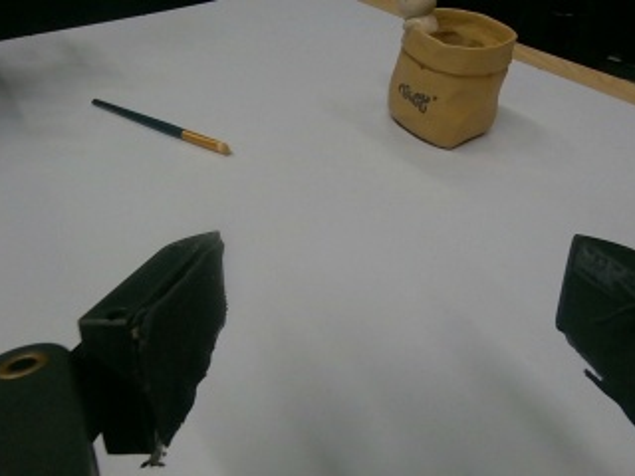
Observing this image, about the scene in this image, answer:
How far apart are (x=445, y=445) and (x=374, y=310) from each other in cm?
7.1

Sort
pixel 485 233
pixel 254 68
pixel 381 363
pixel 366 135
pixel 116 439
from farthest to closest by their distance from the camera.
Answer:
pixel 254 68, pixel 366 135, pixel 485 233, pixel 381 363, pixel 116 439

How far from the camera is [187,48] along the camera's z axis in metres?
0.468

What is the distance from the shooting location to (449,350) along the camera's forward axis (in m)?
0.201

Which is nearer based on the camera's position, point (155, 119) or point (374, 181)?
point (374, 181)

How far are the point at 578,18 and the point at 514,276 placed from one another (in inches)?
66.49

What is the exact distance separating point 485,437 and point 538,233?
0.442 feet

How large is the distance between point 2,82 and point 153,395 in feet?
1.536

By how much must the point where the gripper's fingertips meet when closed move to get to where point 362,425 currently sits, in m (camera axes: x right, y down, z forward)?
(0.002, 0.070, 0.067)

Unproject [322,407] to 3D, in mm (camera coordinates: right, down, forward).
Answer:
(2, 73, 185)

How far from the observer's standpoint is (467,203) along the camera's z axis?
27.5cm

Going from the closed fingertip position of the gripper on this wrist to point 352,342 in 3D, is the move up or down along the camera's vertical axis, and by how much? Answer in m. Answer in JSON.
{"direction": "down", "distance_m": 0.042}

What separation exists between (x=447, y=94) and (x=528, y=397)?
0.201m

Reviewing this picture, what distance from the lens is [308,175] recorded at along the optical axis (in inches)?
11.87

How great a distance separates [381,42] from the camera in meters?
0.471

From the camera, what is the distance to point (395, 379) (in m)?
0.192

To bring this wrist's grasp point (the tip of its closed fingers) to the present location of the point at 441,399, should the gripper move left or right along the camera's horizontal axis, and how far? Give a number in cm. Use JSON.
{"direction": "right", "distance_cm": 3.7}

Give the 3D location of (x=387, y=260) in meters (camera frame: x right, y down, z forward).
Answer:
(0.040, 0.013, 0.243)

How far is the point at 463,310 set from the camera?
0.216 metres

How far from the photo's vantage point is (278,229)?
0.265 meters

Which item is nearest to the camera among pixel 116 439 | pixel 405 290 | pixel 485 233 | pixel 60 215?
pixel 116 439

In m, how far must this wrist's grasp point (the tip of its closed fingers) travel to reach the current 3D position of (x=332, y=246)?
0.141

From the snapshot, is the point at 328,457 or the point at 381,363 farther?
the point at 381,363

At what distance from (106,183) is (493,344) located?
0.265 metres

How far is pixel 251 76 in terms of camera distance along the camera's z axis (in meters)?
0.416

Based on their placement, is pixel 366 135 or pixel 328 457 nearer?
pixel 328 457

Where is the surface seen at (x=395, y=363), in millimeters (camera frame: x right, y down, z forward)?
(37, 58, 197)
